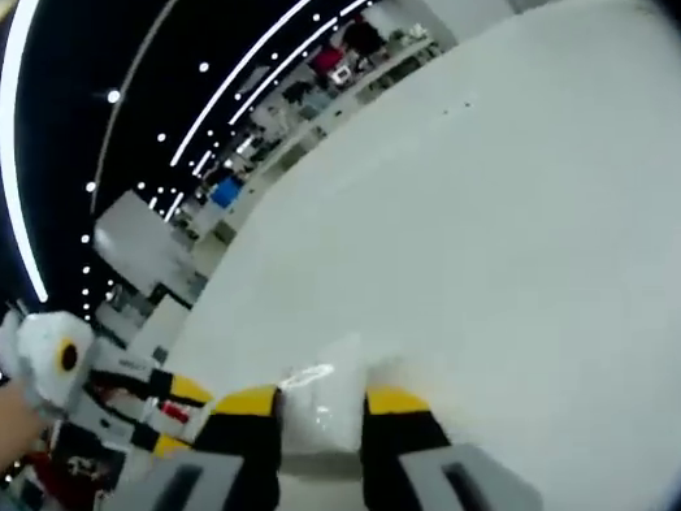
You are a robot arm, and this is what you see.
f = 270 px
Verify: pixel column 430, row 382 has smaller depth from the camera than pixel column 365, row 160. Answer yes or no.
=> Yes
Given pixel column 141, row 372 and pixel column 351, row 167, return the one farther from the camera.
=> Pixel column 351, row 167
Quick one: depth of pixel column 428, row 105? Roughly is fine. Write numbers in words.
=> Three hundred ninety-nine millimetres
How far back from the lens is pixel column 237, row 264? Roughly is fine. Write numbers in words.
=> Five hundred eighty-nine millimetres
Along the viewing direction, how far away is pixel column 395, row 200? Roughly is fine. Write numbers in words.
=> Two hundred fifty-four millimetres
